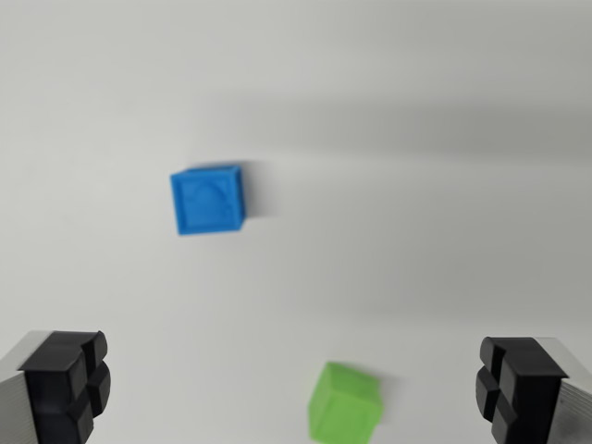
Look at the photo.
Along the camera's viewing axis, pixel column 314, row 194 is 45.3 cm out.
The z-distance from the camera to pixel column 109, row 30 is 42.2 cm.
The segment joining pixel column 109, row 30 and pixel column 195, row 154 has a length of 13.0 cm.
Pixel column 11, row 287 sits 46.4 cm from the camera.
